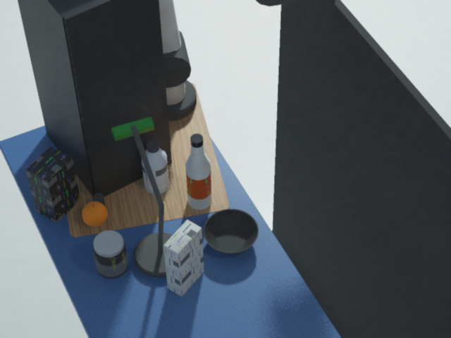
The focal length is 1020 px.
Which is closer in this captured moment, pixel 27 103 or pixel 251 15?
pixel 27 103

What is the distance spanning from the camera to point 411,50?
4.23 meters

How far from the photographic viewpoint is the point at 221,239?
2.45 meters

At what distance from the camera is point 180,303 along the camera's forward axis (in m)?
2.34

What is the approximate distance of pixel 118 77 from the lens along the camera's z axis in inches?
90.05

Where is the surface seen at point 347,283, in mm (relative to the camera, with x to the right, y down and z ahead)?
(371, 348, 3101)

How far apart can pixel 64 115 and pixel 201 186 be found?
367 millimetres

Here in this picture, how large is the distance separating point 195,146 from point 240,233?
25.7cm

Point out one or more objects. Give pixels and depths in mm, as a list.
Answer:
- box (184, 258): 2264 mm
- jar (110, 254): 2315 mm

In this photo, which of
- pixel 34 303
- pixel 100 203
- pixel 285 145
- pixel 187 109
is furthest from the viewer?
pixel 34 303

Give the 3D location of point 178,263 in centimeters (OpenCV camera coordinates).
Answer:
(-10.3, 20.9, 225.4)

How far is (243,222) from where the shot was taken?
247.1 centimetres

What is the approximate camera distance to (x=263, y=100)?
13.321ft

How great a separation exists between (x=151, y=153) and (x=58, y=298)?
1187 millimetres

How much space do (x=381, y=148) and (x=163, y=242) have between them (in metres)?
0.59

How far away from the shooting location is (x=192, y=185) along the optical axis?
245.1cm

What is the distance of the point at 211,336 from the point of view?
2287 millimetres

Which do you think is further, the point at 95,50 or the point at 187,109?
the point at 187,109
